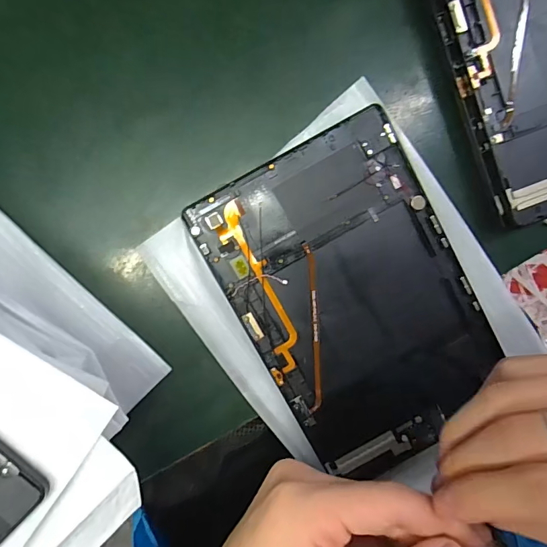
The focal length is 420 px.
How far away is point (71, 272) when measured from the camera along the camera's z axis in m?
0.284

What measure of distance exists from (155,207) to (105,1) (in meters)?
0.136

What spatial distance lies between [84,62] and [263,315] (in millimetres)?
208

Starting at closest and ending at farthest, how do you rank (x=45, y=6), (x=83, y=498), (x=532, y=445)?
(x=532, y=445) → (x=83, y=498) → (x=45, y=6)

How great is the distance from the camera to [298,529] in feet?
0.552

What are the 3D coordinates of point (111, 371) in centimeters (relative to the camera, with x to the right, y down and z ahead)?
(-11.1, 6.7, 28.5)

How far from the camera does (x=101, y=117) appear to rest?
11.06 inches

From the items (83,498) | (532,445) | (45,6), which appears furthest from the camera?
(45,6)

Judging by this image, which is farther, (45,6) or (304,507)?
(45,6)

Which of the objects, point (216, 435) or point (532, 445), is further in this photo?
point (216, 435)

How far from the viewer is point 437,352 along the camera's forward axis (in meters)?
0.308

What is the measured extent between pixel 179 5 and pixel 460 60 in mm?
186

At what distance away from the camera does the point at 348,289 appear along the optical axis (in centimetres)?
29.5

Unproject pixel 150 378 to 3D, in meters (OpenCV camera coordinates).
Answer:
(-0.088, 0.075, 0.295)

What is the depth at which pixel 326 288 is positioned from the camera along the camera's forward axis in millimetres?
295

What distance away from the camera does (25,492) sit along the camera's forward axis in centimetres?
19.0

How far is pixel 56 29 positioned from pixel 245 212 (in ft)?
0.561

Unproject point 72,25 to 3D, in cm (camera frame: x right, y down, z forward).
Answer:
(-13.2, -16.3, 27.3)

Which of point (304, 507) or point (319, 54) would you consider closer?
point (304, 507)

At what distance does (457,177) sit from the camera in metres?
0.303

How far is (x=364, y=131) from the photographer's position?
0.283 meters

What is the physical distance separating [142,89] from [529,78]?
0.844ft

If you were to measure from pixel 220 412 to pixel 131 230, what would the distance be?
0.146 meters
